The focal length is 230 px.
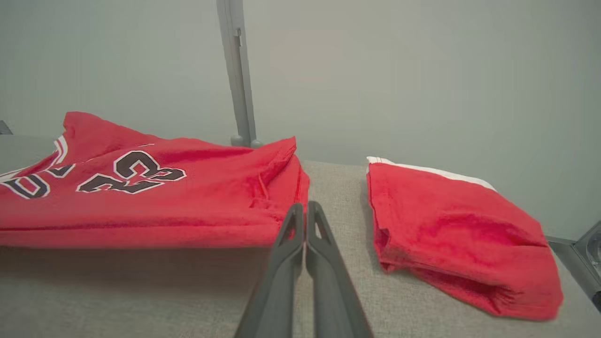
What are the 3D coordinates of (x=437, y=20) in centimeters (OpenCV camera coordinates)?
(25.2, -30.2, 40.7)

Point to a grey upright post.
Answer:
(237, 70)

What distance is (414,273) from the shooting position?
0.634 feet

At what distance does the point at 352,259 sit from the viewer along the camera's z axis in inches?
8.12

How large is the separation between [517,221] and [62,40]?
102.4 centimetres

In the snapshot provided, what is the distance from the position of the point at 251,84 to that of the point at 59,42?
1.840ft

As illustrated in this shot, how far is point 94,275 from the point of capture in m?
0.182

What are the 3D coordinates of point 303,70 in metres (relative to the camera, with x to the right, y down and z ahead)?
(0.009, -0.261, 0.517)

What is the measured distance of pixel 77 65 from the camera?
63.2cm

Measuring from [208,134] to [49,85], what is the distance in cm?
53.9

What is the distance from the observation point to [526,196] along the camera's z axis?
56.0 centimetres

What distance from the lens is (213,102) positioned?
24.49 inches

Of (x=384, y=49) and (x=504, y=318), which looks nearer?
(x=504, y=318)

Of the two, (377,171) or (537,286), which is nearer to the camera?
(537,286)

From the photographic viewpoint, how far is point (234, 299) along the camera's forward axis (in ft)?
0.568

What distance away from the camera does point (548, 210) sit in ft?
1.857

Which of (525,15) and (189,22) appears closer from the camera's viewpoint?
(525,15)

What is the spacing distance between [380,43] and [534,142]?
1.308 ft
